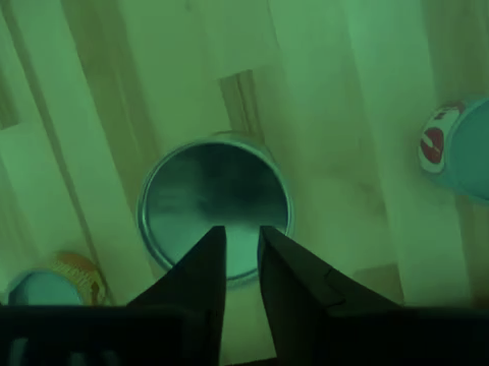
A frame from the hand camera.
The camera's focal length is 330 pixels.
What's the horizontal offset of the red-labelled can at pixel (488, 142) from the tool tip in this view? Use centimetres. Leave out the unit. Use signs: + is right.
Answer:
15.0
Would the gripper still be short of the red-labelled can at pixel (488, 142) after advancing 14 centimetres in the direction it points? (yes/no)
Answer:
no
